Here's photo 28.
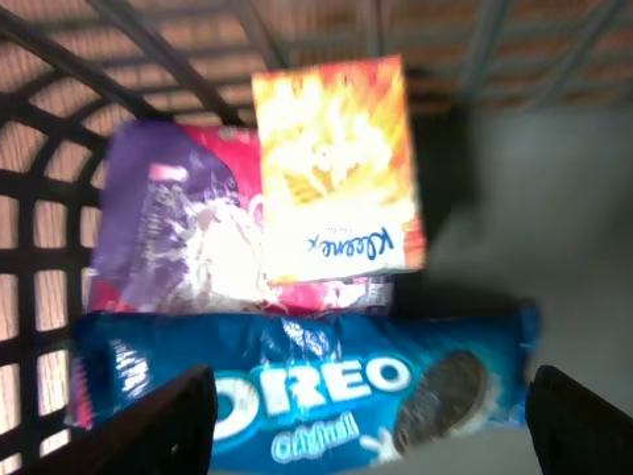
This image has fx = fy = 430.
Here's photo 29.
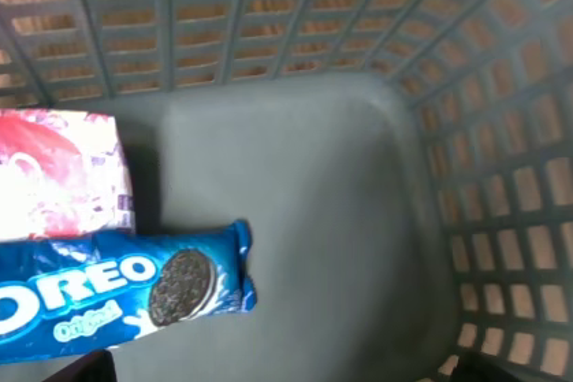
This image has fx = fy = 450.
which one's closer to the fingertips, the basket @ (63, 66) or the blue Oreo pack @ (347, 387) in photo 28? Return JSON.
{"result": "blue Oreo pack"}
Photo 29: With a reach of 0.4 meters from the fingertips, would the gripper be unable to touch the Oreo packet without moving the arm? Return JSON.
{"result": false}
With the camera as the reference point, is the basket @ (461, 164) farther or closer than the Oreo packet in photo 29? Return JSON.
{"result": "farther"}
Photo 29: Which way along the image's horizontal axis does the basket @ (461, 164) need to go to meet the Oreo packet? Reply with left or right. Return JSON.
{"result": "left"}
